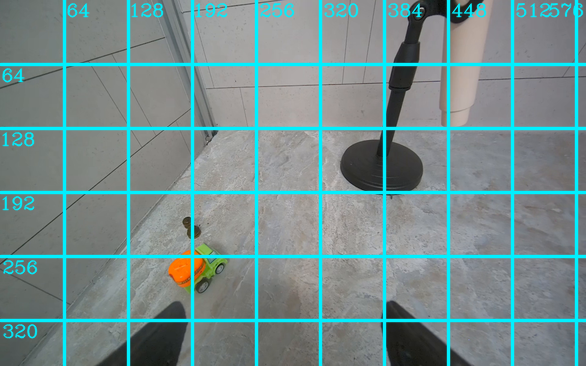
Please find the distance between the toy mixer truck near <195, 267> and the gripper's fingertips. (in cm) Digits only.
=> 13.2
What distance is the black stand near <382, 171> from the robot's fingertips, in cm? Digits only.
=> 26.0
